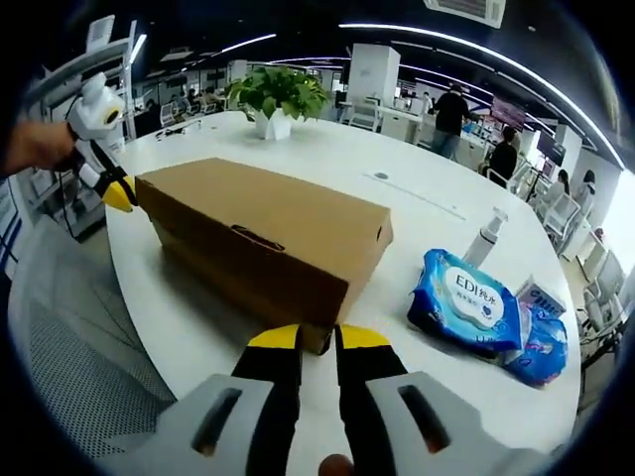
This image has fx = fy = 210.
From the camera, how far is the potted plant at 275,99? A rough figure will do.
From the lens, the potted plant at 275,99 is about 56 cm away.

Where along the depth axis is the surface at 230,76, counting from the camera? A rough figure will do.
From the look of it, the surface at 230,76 is 486 cm from the camera.

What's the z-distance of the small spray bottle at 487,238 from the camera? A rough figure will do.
The distance between the lens and the small spray bottle at 487,238 is 22 cm.

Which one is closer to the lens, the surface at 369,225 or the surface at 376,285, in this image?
Between the surface at 369,225 and the surface at 376,285, the one closer to the camera is the surface at 369,225.

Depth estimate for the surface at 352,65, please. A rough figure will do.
The surface at 352,65 has a depth from the camera of 394 cm.

